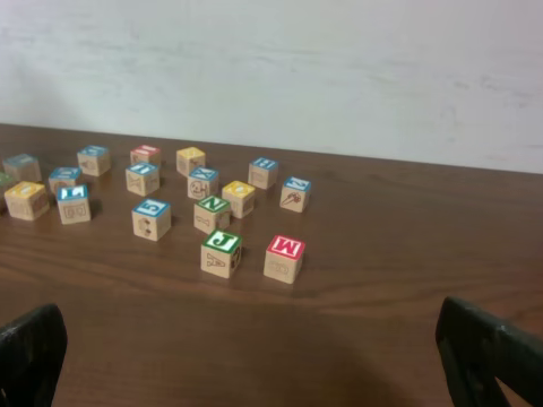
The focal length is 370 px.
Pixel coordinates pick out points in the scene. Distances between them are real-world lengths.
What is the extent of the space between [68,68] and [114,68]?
2.98 inches

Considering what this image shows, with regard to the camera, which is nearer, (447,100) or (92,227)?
(92,227)

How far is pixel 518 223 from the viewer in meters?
0.499

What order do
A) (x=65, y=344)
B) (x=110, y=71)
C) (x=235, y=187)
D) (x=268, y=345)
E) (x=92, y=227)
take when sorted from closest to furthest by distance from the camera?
(x=65, y=344) < (x=268, y=345) < (x=92, y=227) < (x=235, y=187) < (x=110, y=71)

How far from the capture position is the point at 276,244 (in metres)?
0.347

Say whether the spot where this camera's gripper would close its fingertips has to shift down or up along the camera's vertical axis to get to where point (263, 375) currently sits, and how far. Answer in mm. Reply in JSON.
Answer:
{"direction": "down", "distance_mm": 91}

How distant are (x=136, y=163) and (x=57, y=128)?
23.1 cm

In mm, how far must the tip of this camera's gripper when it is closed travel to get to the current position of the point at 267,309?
233

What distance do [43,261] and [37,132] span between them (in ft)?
1.129

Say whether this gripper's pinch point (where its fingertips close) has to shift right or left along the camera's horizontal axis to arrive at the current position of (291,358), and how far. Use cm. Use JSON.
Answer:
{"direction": "right", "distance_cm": 2.2}

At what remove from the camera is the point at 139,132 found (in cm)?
61.0

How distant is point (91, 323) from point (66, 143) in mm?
383

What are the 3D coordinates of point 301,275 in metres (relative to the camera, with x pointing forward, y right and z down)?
(0.363, 0.029, 0.070)

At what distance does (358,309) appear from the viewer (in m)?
0.333

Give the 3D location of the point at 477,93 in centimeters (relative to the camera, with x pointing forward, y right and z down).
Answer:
(57.9, 31.3, -16.8)

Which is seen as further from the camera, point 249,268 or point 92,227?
point 92,227

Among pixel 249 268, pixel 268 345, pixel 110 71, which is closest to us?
pixel 268 345

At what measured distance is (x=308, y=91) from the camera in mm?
576

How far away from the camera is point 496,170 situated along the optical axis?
64.5 cm

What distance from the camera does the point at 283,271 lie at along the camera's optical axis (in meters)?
0.346

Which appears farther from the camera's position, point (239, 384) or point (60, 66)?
point (60, 66)

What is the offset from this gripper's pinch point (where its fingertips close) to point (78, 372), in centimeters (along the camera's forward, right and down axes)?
(15.3, -12.8, 8.5)

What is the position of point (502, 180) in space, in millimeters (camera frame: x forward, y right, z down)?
(611, 368, -37)

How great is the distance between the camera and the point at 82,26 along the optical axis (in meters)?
0.523

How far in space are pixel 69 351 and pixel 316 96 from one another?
47.6cm

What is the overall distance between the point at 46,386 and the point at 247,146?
557 mm

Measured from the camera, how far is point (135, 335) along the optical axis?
0.280m
